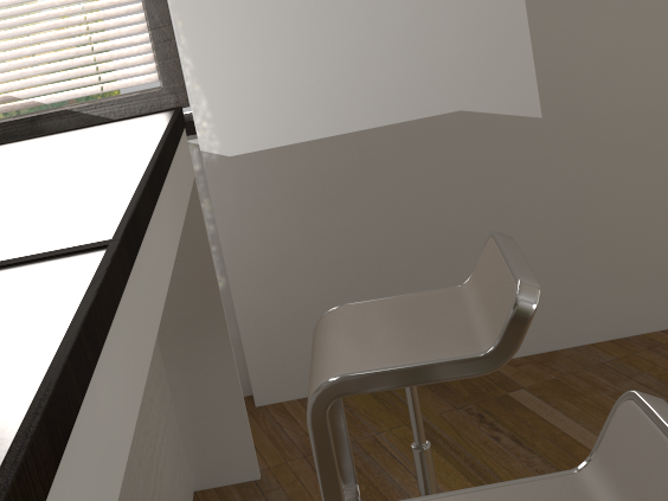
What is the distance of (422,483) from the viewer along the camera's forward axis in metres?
2.12

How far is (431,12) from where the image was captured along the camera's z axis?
3356 mm

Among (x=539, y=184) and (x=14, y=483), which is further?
(x=539, y=184)

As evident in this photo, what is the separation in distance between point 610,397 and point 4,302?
7.90 feet

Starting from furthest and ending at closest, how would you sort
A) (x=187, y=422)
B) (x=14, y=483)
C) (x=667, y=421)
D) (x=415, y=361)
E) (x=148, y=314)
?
(x=187, y=422)
(x=415, y=361)
(x=148, y=314)
(x=667, y=421)
(x=14, y=483)

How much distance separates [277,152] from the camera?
3429 mm

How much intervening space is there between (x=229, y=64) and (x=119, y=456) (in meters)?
2.33

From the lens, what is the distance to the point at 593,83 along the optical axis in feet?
11.3

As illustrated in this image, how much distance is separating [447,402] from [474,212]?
0.63 meters

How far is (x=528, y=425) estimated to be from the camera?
319 centimetres

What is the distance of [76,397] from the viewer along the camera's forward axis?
1.00 m

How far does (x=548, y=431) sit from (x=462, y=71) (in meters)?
1.16

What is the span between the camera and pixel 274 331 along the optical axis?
359 centimetres

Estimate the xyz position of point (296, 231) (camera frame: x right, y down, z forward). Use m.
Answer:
(-0.13, -0.06, 3.51)

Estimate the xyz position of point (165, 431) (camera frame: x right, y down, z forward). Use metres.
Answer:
(-0.46, 0.49, 2.81)

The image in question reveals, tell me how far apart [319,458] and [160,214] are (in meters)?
0.54

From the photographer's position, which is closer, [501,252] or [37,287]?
[37,287]

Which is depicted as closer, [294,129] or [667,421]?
[667,421]

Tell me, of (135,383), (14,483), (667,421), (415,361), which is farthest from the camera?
(415,361)

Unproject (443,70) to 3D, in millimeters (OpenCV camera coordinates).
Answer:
(349, -577, 3407)

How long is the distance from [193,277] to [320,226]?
670 mm

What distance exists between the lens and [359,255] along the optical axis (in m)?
3.54

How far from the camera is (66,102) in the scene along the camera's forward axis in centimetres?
1460
